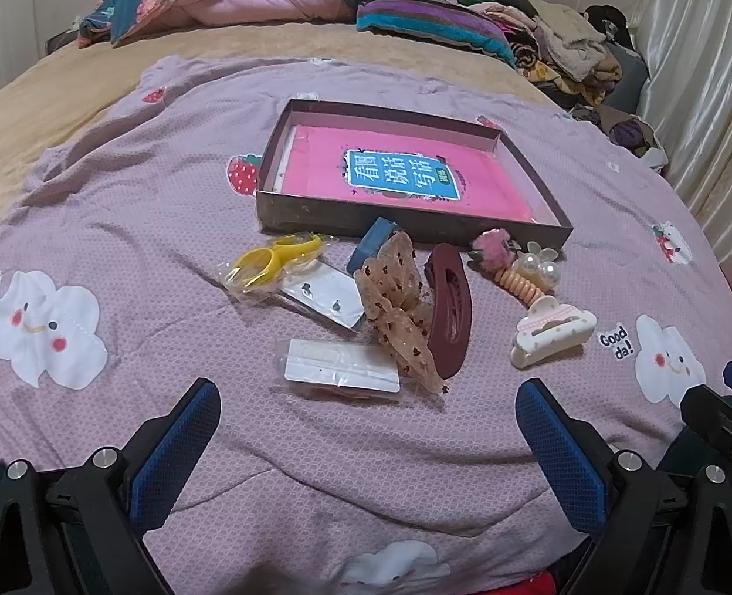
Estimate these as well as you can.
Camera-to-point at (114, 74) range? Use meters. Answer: 0.584
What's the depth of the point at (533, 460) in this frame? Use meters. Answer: 0.214
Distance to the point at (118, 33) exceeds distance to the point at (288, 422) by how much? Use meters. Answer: 0.579
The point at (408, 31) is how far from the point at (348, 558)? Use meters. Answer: 1.362
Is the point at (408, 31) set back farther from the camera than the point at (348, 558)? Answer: Yep.
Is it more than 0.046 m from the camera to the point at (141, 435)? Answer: Yep.
